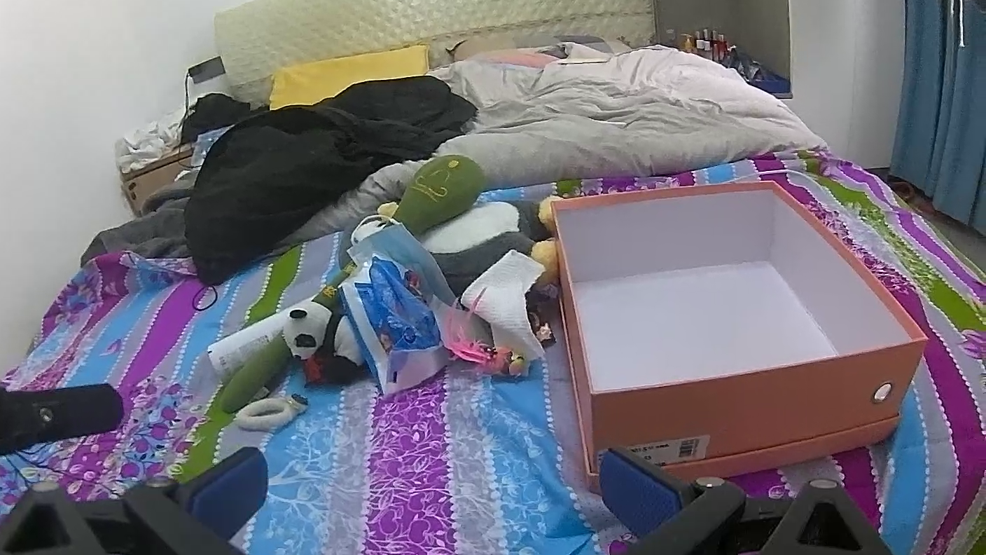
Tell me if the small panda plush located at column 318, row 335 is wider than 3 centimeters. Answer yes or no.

Yes.

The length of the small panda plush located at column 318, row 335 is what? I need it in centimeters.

Approximately 10 centimeters.

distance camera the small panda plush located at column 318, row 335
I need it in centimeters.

Approximately 57 centimeters.

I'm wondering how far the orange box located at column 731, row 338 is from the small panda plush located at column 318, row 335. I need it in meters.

Approximately 0.46 meters.

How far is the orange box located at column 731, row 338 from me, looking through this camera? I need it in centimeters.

Approximately 51 centimeters.

